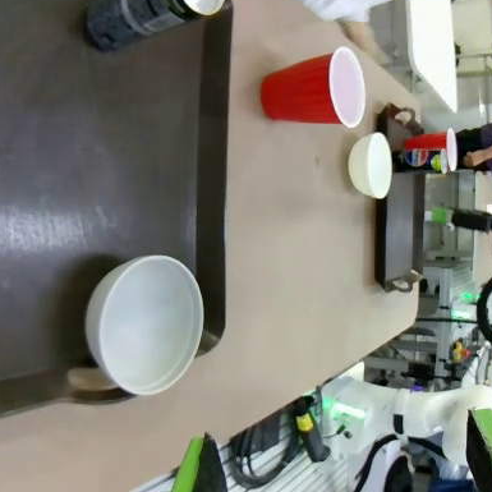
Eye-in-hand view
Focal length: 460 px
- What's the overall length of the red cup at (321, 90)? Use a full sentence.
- The span of the red cup at (321, 90) along its longest direction is 0.128 metres.
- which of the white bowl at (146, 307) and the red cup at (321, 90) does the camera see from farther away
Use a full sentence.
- Between the white bowl at (146, 307) and the red cup at (321, 90), the object deeper in the scene is the red cup.
